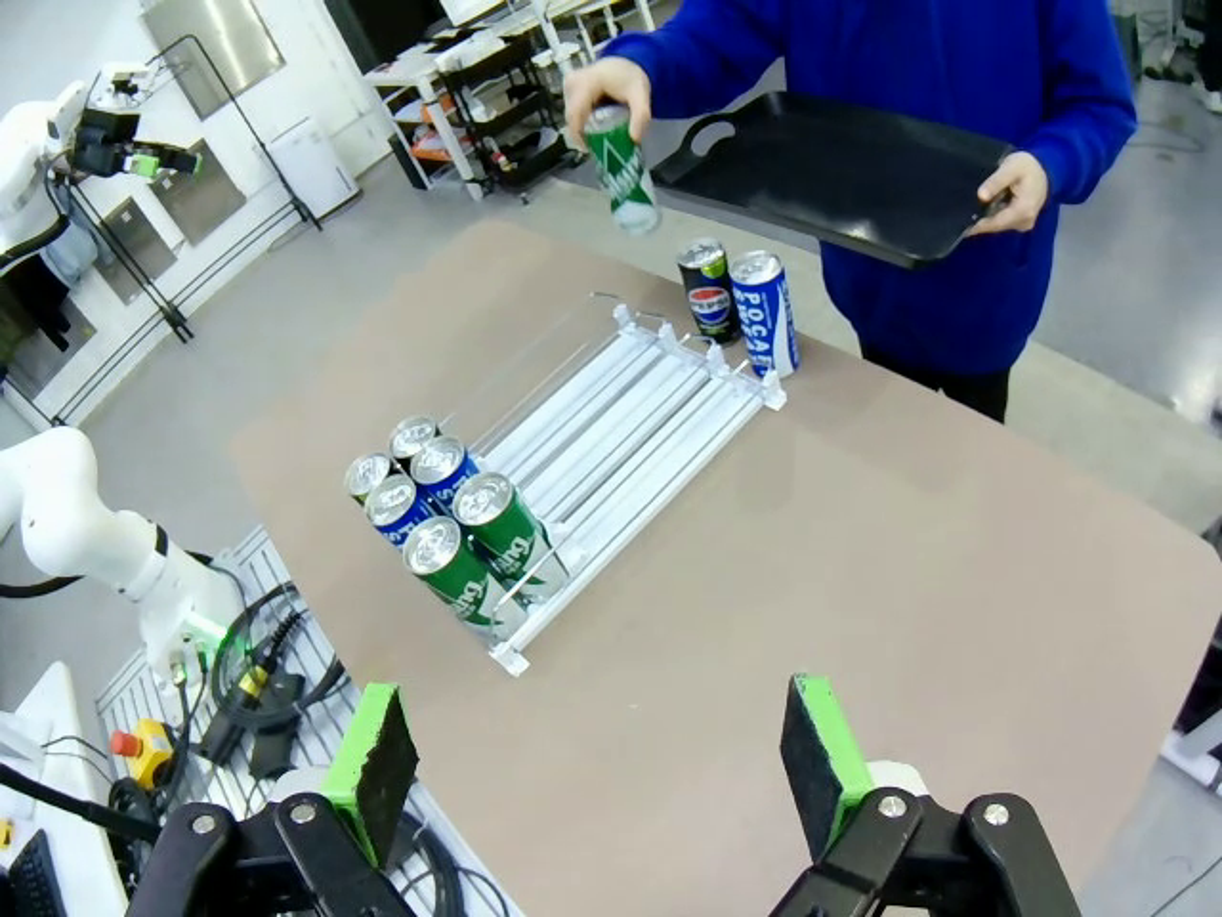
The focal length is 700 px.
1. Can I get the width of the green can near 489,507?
roughly 48mm
